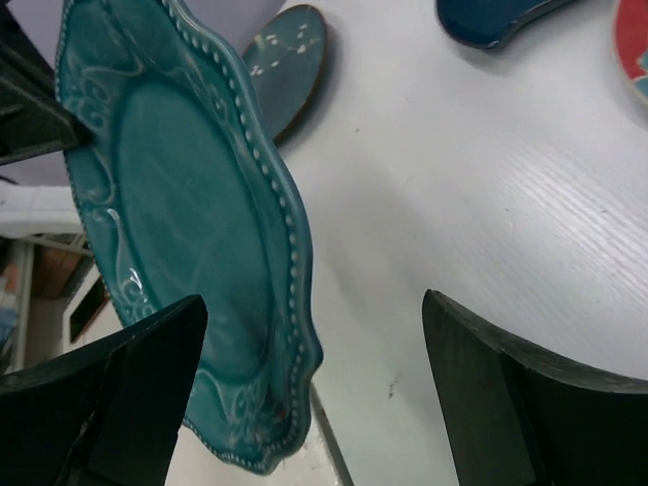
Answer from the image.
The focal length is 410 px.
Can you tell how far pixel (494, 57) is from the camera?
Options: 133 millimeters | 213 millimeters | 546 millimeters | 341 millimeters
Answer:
341 millimeters
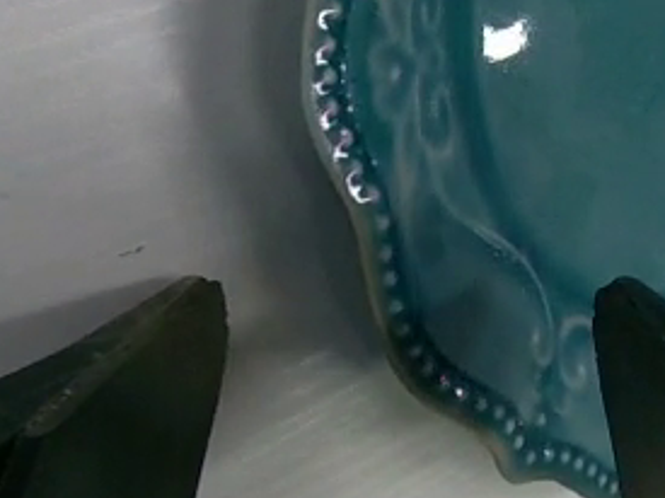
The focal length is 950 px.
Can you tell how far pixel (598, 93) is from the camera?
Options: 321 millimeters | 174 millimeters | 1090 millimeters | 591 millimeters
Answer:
174 millimeters
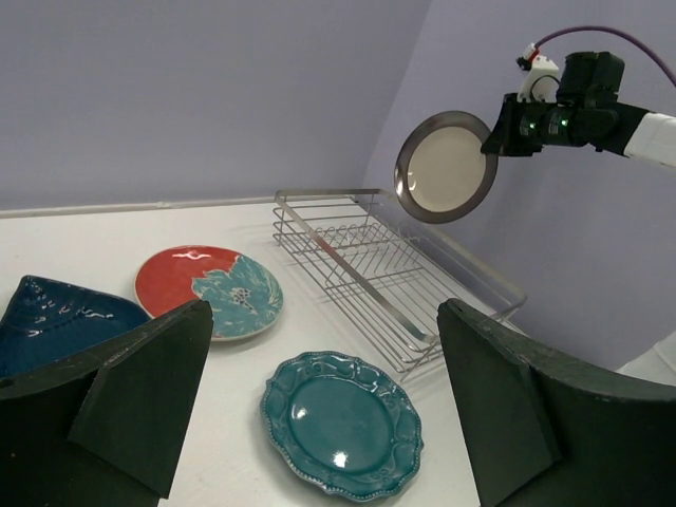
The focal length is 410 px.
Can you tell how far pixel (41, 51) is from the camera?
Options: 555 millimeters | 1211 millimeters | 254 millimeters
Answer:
555 millimeters
